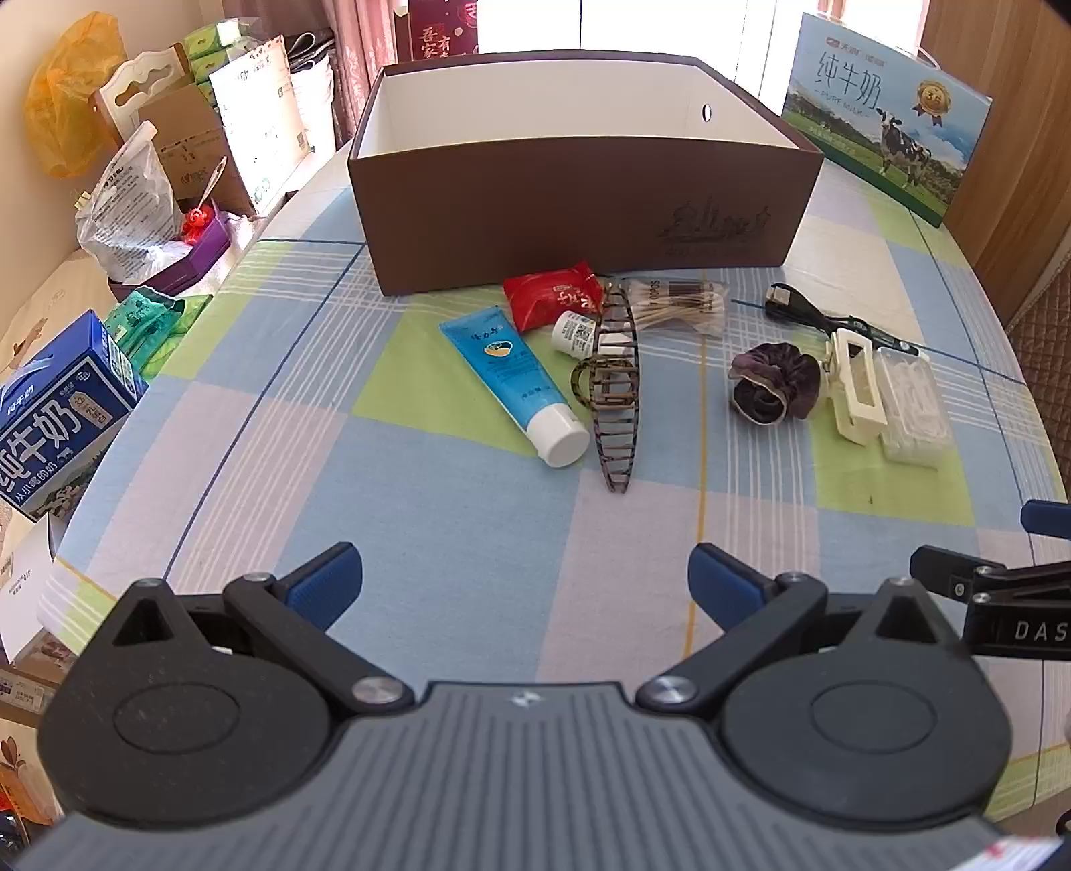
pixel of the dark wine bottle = not in the image
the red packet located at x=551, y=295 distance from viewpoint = 33 centimeters
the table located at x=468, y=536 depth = 26 centimeters
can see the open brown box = YES
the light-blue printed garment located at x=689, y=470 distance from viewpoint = not in view
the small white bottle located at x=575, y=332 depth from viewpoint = 31 centimeters
